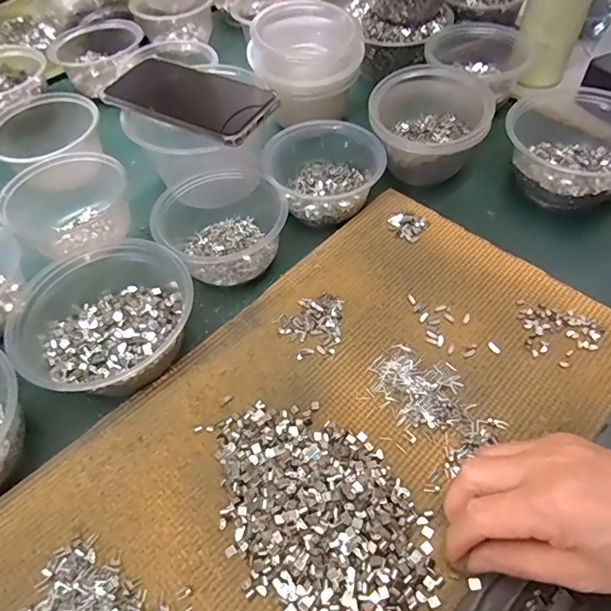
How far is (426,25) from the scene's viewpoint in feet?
1.884

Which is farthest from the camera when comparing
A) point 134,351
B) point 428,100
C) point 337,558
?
point 428,100

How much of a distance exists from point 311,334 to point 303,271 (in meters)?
0.068

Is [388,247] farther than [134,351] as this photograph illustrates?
Yes

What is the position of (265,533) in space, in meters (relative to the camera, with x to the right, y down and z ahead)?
(-0.025, 0.140, 0.298)

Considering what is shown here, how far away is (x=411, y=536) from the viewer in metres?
0.300

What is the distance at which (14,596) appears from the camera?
297 mm

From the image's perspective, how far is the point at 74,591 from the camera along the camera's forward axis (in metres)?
0.293

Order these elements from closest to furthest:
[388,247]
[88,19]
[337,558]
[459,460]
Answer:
[337,558], [459,460], [388,247], [88,19]

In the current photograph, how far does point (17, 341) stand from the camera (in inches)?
13.78

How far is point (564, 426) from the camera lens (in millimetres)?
338

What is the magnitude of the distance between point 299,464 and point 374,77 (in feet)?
1.642

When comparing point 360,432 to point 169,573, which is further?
point 360,432

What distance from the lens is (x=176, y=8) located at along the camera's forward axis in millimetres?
734

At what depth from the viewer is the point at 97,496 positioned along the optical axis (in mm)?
333

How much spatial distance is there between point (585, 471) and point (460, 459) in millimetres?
88

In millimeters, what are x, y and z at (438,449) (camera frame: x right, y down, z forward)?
(91, 99, 334)

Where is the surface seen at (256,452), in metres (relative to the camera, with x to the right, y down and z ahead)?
(-0.033, 0.099, 0.328)

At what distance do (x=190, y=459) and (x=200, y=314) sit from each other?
0.133 m

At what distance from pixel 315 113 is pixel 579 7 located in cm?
31.7

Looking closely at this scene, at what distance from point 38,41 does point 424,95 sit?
55.7 cm

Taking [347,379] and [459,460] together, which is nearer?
[459,460]

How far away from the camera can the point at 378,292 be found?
1.381 ft
